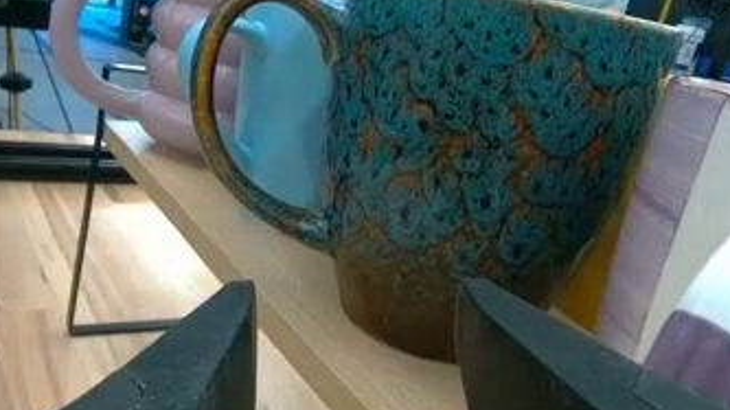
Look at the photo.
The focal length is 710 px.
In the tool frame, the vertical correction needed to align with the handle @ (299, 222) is 1.8 in down.
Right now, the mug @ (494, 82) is 4.0 in from the gripper tips.
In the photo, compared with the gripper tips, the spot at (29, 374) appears lower.
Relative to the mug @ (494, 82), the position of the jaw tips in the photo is lower.
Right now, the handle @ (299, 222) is 5.6 in from the gripper tips.
